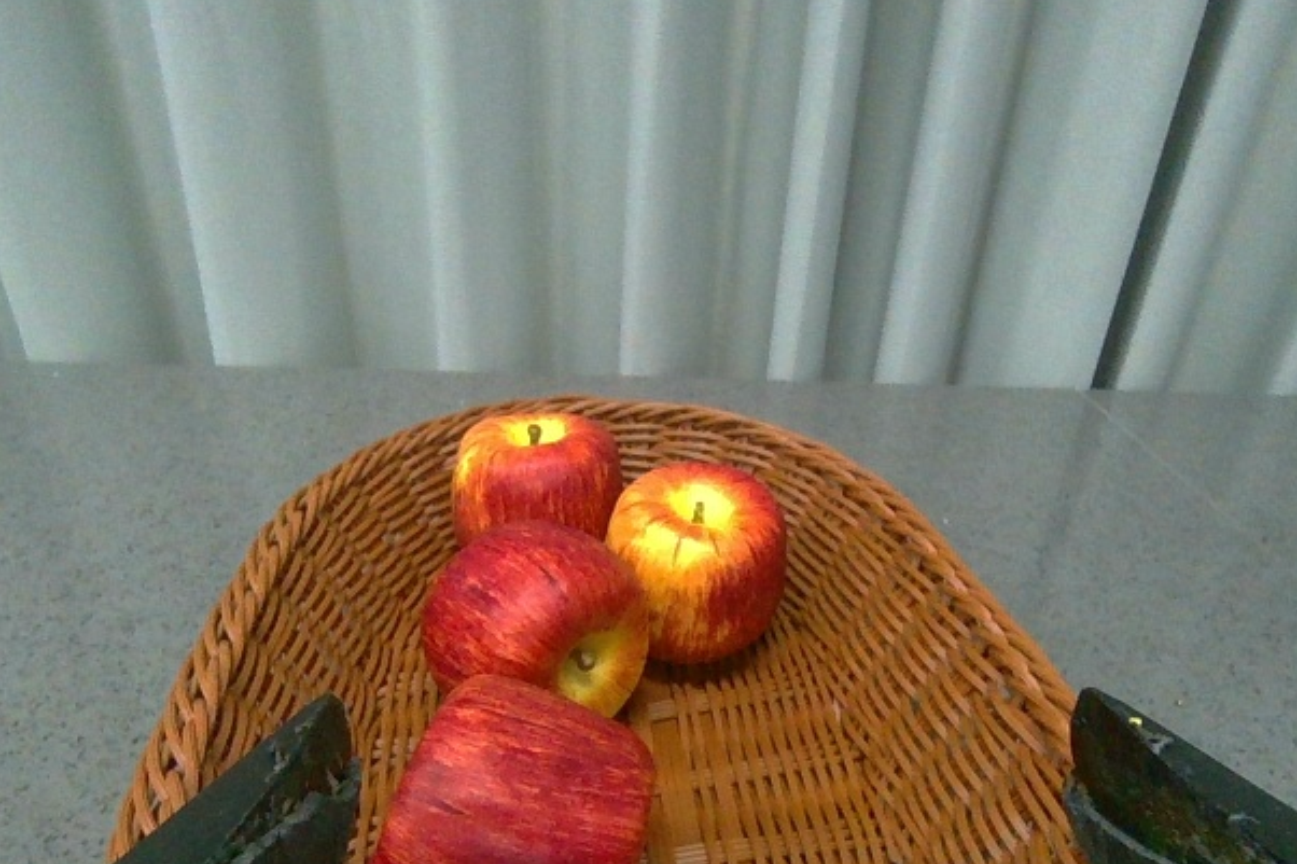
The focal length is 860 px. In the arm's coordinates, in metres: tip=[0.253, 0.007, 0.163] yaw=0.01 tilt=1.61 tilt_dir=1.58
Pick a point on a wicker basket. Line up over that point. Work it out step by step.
Wicker basket: pixel (880, 813)
Going straight down, the gripper lands: below the image
Gap right in the image: about 0.078 m
Gap up in the image: about 0.113 m
Image right, in the arm's axes = (cos(yaw), sin(yaw)) = (cos(0.01), sin(0.01)) = (1.000, 0.010)
Image up, in the arm's axes = (-sin(yaw), cos(yaw)) = (-0.010, 1.000)
Move = gap right * image right + gap up * image up = 0.078 * (1.000, 0.010) + 0.113 * (-0.010, 1.000) = (0.077, 0.114) m
Target = tip + move = (0.253, 0.007) + (0.077, 0.114) = (0.330, 0.121) m
Distance to move = sqrt(0.077^2 + 0.114^2) = 0.138 m
Lined up before the move (within 0.02 m)? 0.138 >= 0.02, so no
